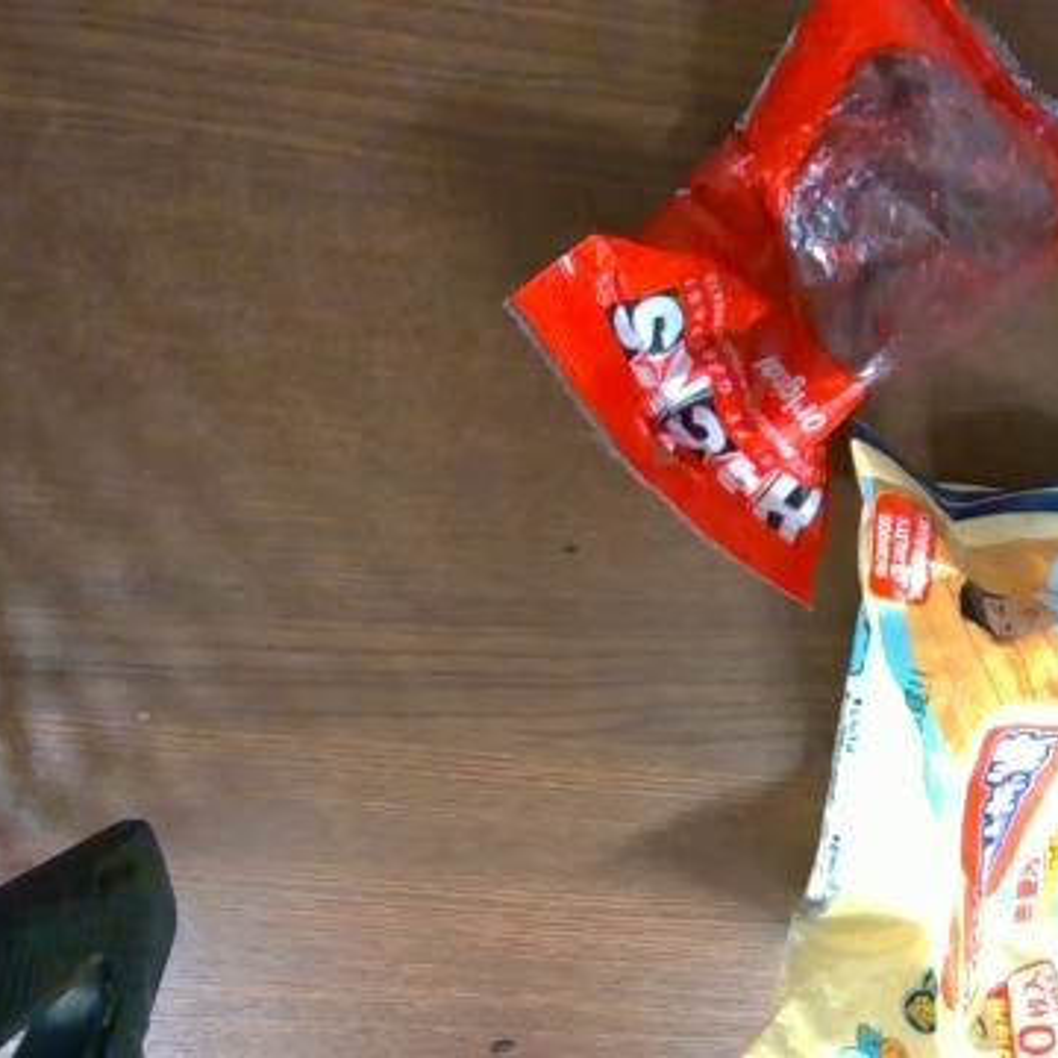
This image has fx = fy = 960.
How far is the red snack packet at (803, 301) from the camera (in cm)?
24.5
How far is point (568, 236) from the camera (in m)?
0.278
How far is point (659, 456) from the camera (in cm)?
24.5
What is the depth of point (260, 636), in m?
0.298
